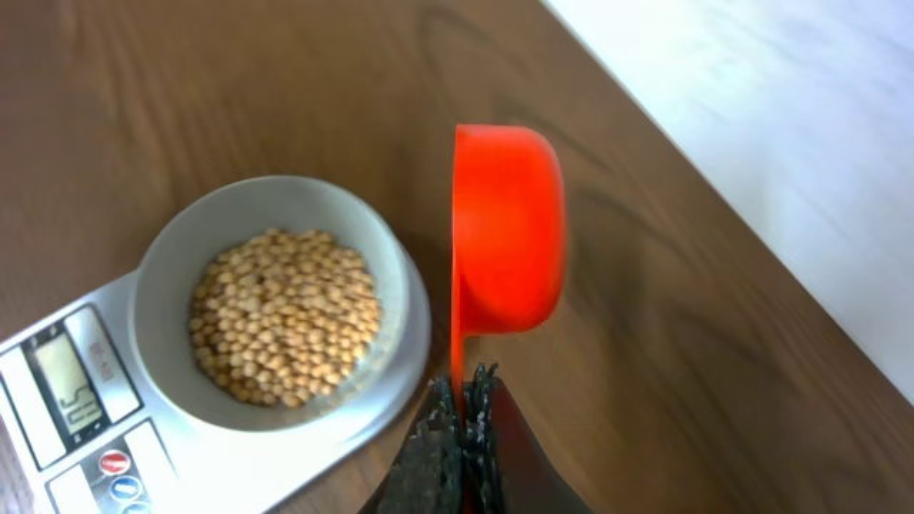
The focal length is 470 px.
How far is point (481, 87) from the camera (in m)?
0.369
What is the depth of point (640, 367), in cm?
30.7
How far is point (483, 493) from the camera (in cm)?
6.2
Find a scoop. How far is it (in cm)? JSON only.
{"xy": [509, 202], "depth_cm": 9.9}
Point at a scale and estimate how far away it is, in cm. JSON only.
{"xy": [116, 451], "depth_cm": 23.4}
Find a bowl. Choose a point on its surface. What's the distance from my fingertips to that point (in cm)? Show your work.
Where the fingertips would meet: at (451, 424), depth ≈ 9.5 cm
Bowl: at (296, 204), depth ≈ 24.2 cm
Ahead = object depth − fingertip depth = 24.2 − 9.5 = 14.7 cm
Right of the fingertips ≈ -8.1 cm
Down from the fingertips ≈ -6.1 cm
Distance = √(ahead² + right² + down²) = √(14.7² + (-8.1)² + (-6.1)²) = 17.9 cm
